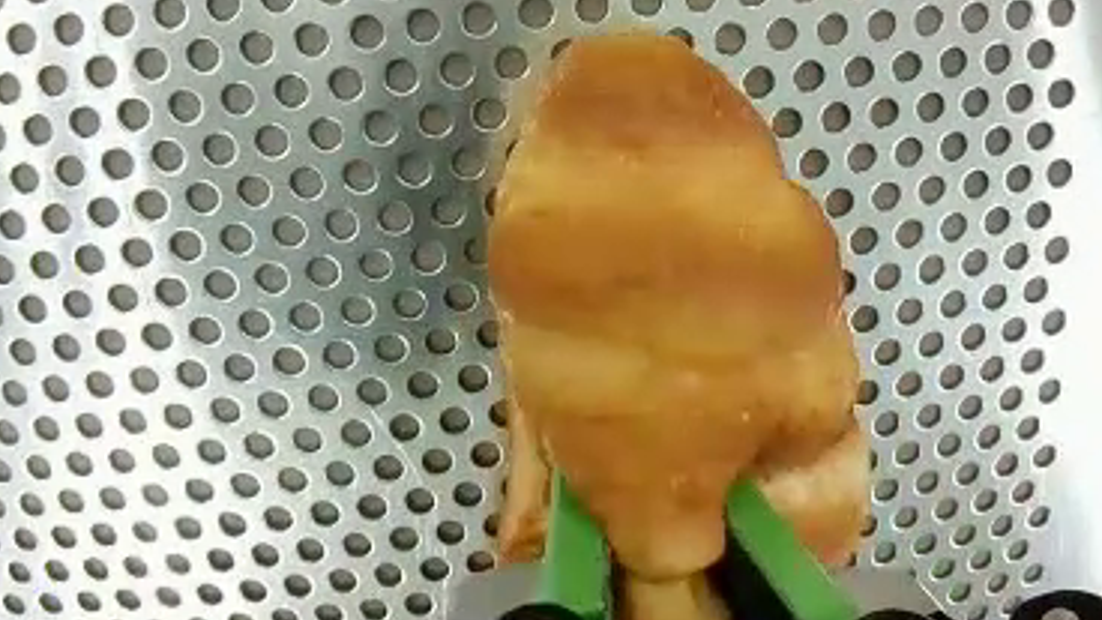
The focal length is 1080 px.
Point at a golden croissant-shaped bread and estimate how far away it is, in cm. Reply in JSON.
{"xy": [666, 271], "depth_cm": 12.4}
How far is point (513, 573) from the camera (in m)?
0.114
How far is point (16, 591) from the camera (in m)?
0.164
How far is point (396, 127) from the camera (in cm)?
15.5
